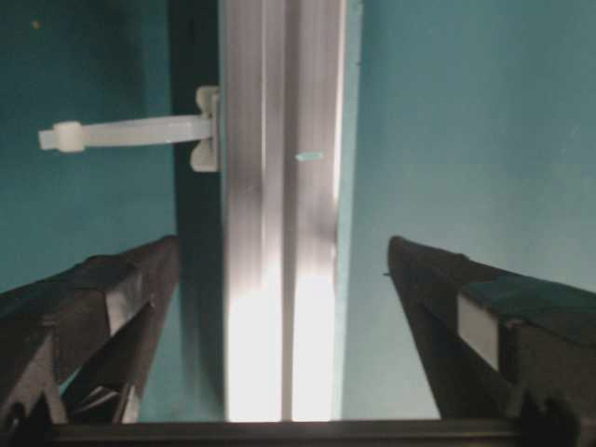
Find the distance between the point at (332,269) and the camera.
Roughly 15.9 cm.
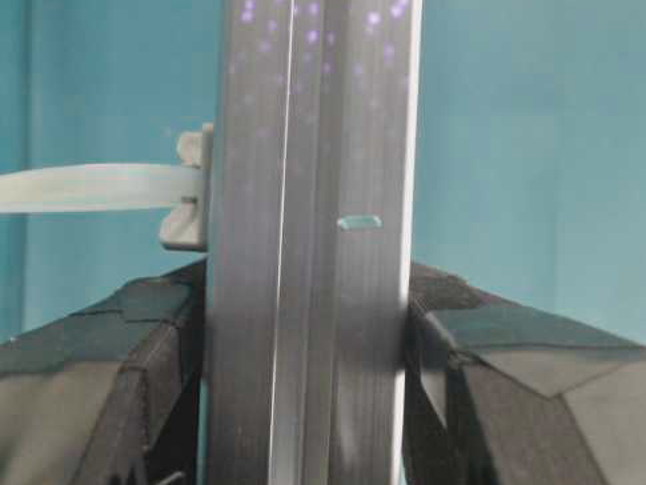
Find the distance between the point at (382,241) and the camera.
Roughly 11.5 cm.
